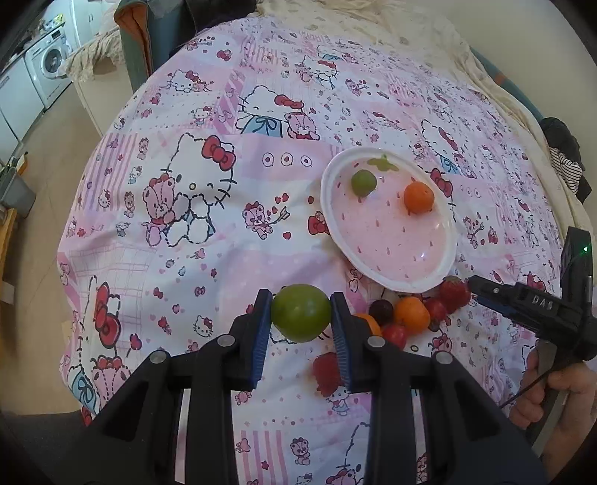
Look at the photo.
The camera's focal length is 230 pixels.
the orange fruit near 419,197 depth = 265mm.
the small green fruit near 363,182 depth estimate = 263mm.
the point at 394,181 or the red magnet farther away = Not in this picture.
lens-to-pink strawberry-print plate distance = 266mm.
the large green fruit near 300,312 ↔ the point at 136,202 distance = 207mm.
